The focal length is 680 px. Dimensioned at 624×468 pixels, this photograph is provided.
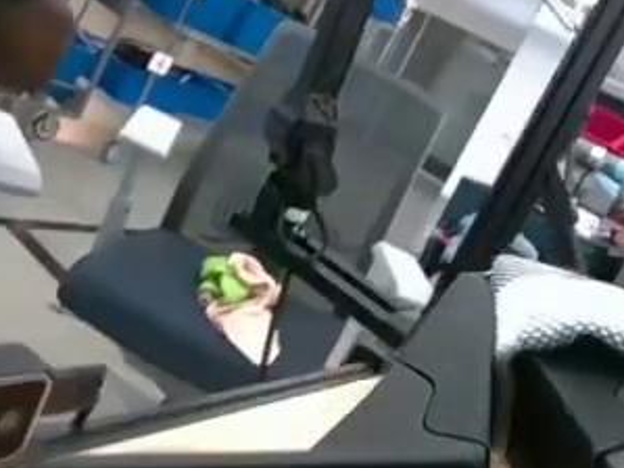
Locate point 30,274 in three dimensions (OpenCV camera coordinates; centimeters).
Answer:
(-84.9, 11.9, 225.1)

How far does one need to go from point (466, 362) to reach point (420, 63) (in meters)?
5.147

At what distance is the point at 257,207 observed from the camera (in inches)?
30.89

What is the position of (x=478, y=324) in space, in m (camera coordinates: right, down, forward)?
(0.021, 0.012, 0.085)

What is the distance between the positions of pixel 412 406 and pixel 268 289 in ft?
4.425

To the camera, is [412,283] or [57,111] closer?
[412,283]

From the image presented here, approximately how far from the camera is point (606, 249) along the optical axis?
2.299m

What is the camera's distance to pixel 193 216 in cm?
167.8

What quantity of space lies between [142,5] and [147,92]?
1.497 ft

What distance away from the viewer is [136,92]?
12.282 feet

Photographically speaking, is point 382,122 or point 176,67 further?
point 176,67

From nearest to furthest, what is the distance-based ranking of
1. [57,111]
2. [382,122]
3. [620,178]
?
[382,122] → [620,178] → [57,111]

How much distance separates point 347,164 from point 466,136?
11.811 feet

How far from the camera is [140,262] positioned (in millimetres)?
1436

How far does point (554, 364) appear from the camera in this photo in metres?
0.073

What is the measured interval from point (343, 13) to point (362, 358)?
0.355 meters

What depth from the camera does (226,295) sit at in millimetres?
1362

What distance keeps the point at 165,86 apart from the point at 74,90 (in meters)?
0.467

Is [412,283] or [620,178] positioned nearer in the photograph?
[412,283]

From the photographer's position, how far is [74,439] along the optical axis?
14.58 inches

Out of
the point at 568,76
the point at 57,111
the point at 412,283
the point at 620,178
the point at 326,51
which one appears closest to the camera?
the point at 568,76

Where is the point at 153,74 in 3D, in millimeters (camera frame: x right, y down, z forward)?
(-826, -856, 3727)

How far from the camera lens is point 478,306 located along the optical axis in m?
0.092
